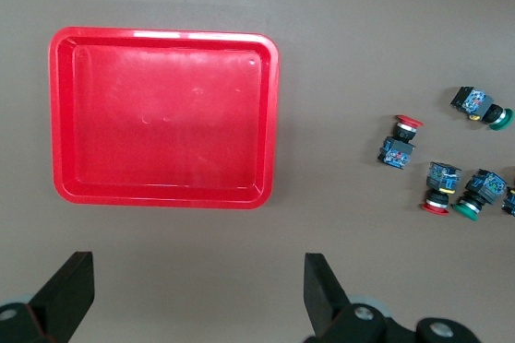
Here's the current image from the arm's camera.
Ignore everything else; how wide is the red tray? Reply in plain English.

33.1 cm or so.

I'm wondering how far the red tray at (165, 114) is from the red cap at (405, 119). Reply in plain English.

About 36.6 cm.

